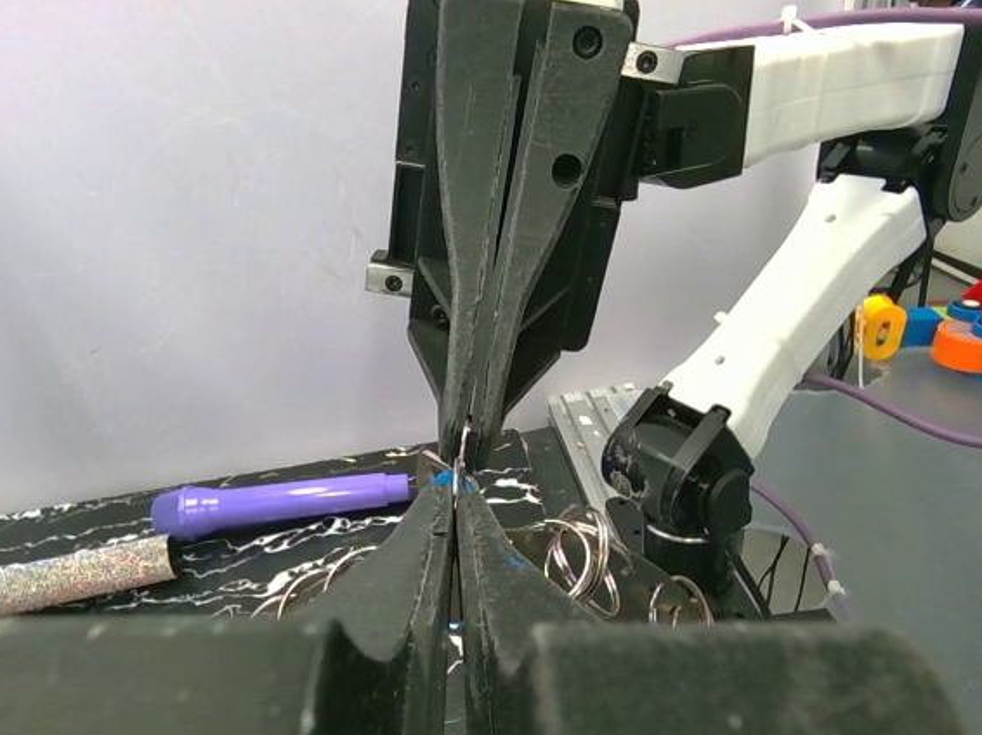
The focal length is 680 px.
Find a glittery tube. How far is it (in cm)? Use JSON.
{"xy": [14, 588], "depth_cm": 55.5}
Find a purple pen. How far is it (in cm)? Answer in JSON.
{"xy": [188, 513], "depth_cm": 60.6}
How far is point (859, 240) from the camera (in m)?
0.416
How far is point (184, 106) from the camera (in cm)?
55.2
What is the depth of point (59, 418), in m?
0.698
